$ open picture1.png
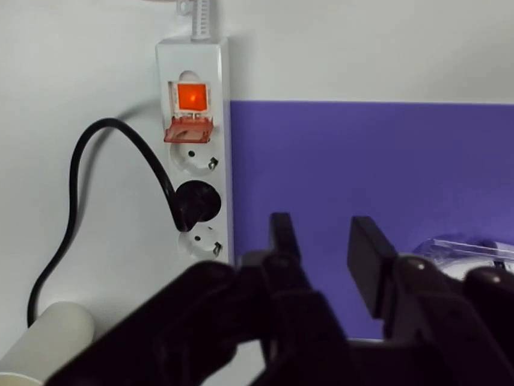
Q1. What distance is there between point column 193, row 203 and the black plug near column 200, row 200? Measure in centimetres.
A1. approx. 0.6 cm

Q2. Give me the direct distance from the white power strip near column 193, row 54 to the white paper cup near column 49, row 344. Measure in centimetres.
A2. approx. 31.3 cm

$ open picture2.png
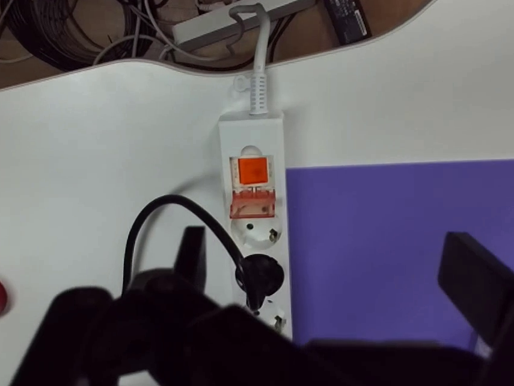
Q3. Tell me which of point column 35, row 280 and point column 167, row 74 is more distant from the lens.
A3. point column 35, row 280

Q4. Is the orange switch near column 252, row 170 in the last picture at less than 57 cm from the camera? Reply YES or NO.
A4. YES

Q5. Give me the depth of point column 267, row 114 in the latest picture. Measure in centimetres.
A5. approx. 32.8 cm

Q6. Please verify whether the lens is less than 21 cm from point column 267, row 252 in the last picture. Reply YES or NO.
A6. NO

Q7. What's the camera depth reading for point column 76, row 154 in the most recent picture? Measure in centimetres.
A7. approx. 36.9 cm

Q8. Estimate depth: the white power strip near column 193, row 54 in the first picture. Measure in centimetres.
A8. approx. 31.4 cm

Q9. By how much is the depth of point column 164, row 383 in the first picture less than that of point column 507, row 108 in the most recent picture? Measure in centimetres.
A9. 26.1 cm

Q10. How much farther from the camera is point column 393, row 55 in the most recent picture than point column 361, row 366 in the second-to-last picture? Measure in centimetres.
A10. 25.2 cm

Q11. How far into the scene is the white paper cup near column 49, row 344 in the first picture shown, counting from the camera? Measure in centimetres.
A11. approx. 42.5 cm

